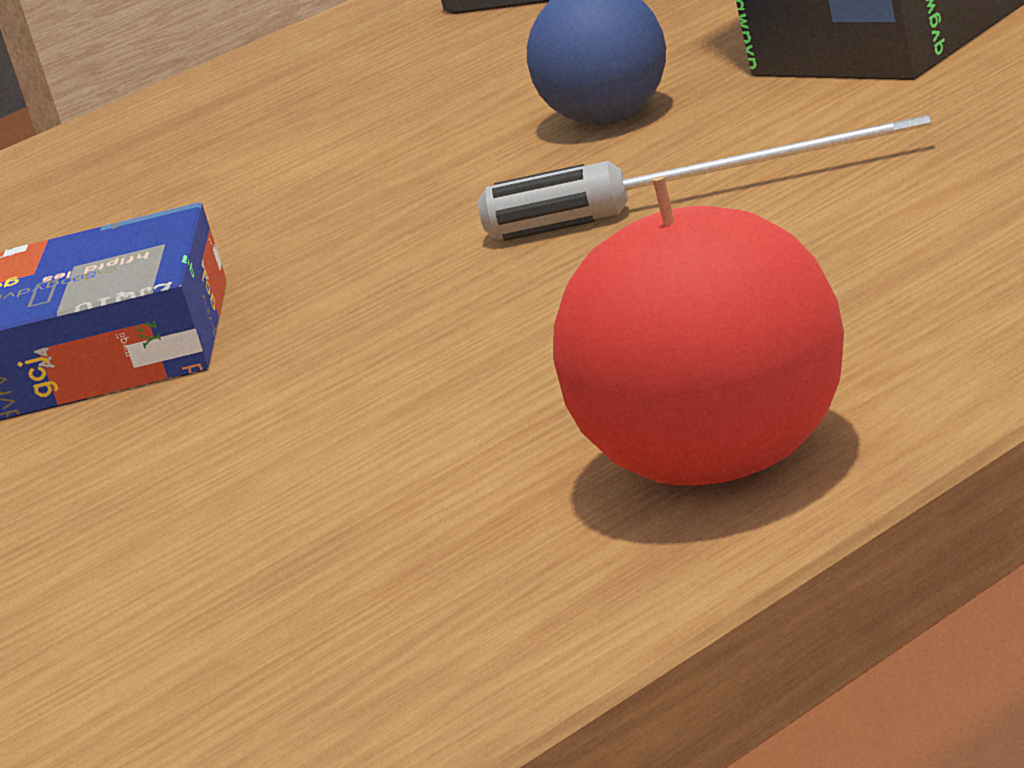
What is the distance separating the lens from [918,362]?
21.10 inches

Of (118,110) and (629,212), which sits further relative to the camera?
(118,110)

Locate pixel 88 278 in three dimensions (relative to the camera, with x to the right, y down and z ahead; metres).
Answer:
(-0.114, -0.028, 0.647)

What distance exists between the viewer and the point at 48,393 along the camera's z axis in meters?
0.637

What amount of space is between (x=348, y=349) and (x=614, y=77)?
143 mm

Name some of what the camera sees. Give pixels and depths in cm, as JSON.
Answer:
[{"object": "screwdriver", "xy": [609, 188], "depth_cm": 65.6}]

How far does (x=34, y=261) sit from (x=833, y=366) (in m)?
0.271

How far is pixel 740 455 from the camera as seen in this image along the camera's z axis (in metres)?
0.485

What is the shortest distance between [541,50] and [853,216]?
13.9 cm

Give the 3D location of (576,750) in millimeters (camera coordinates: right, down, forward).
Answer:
(12, 67, 438)

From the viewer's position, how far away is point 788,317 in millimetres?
479

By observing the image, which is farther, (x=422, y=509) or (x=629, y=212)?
(x=629, y=212)

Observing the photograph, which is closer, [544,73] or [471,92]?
[544,73]

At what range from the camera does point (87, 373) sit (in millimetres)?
635

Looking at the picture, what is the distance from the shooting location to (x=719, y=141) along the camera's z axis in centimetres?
70.1

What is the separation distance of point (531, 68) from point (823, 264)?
0.533ft

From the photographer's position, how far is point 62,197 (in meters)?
0.813

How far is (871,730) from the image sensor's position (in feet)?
6.313
